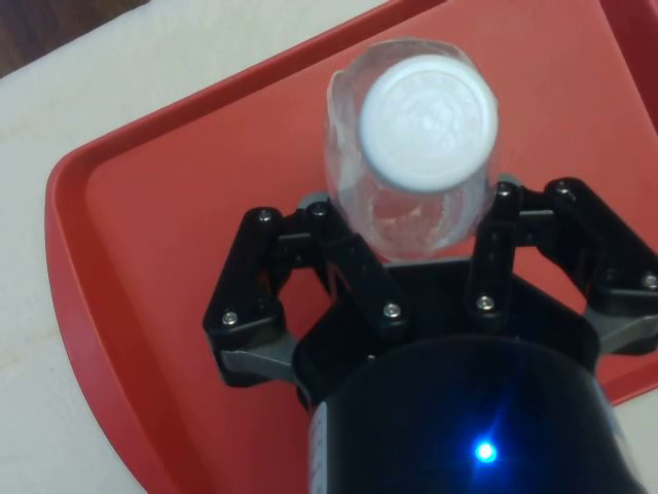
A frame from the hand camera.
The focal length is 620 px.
What's the camera's distance to the spot at pixel (115, 180) in cm? A rough figure will do. Reply in plain English.
In camera coordinates, the spot at pixel (115, 180) has a depth of 38 centimeters.

Depth to the spot at pixel (542, 139), please. Answer in cm. A rough figure will do. Reply in plain English.
Relative to the camera, the spot at pixel (542, 139) sits at a depth of 37 centimeters.

What's the range from the camera to the spot at pixel (92, 76) in cm? A rough figure will do. Reply in plain English.
The depth of the spot at pixel (92, 76) is 38 centimeters.

Say the depth of the spot at pixel (185, 48). Answer in cm. A rough figure will do. Reply in plain English.
The spot at pixel (185, 48) lies at roughly 37 centimeters from the camera.

